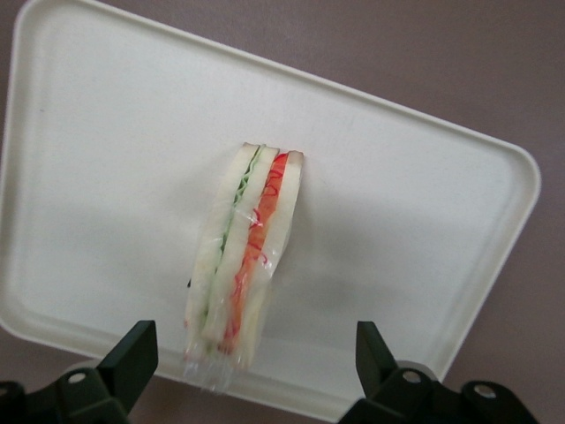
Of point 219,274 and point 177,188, point 219,274 is higher.
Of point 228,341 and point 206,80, point 206,80 is lower.
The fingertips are 11 cm off the work surface.
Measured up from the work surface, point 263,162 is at 2 cm.
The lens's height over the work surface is 26 cm.
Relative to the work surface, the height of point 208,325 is 10 cm.
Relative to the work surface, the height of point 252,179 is 3 cm.
